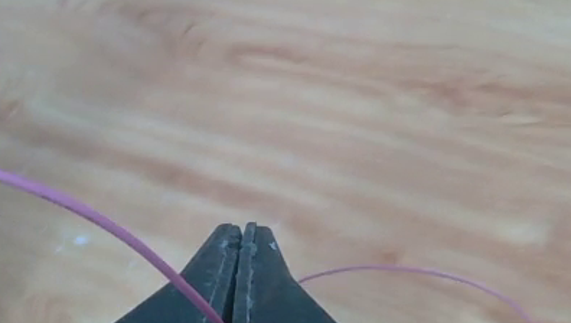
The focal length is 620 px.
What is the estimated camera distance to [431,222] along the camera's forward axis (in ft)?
1.046

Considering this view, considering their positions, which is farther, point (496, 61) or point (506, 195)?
point (496, 61)

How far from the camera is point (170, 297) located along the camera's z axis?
9.8 cm

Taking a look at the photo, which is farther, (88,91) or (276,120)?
(88,91)

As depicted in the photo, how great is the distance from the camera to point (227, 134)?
1.214 feet

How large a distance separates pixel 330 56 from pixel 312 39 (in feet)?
0.064

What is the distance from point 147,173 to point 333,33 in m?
0.145

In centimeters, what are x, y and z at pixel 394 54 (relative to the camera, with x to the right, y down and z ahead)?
(6.5, -6.4, 37.5)

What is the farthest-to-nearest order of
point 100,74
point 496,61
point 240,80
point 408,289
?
point 100,74, point 240,80, point 496,61, point 408,289

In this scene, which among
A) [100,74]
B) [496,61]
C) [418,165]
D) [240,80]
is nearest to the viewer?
[418,165]

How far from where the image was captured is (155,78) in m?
0.403

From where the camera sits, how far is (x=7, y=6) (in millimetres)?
470

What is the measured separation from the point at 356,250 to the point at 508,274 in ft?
0.240

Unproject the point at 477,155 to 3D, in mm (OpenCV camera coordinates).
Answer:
(102, -3, 332)

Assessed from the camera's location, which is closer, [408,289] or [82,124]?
[408,289]

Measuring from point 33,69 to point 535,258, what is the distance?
0.343 m

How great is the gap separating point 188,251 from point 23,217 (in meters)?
0.112

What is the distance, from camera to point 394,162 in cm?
34.0

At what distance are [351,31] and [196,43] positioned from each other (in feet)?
0.335

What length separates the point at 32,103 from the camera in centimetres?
41.4

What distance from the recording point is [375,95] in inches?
14.31

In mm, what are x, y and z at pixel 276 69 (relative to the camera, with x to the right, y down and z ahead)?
(-6, -57, 387)

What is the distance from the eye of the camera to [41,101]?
0.413 meters
